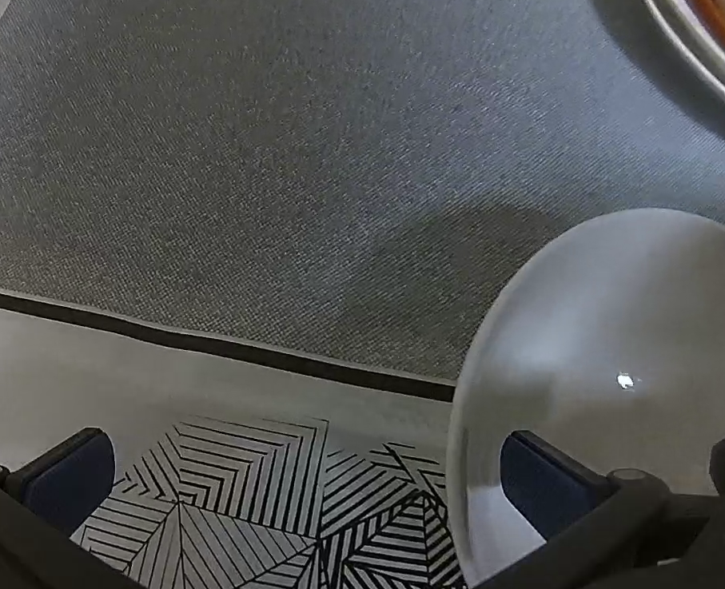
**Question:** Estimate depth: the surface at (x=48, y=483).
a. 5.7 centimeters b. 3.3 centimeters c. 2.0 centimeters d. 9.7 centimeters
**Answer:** d

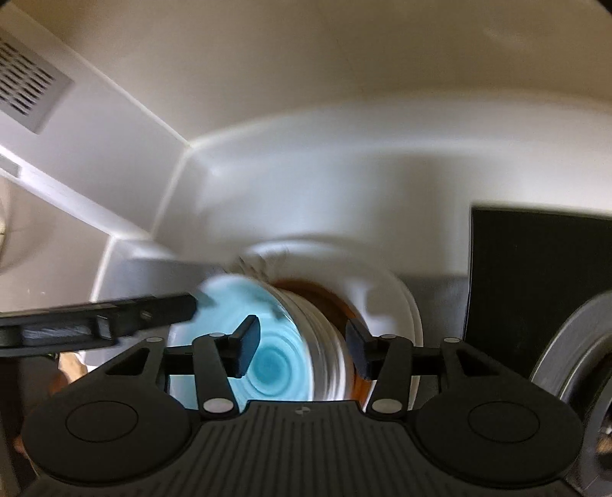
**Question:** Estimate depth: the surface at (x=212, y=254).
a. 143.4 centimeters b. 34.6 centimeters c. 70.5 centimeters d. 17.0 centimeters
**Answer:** b

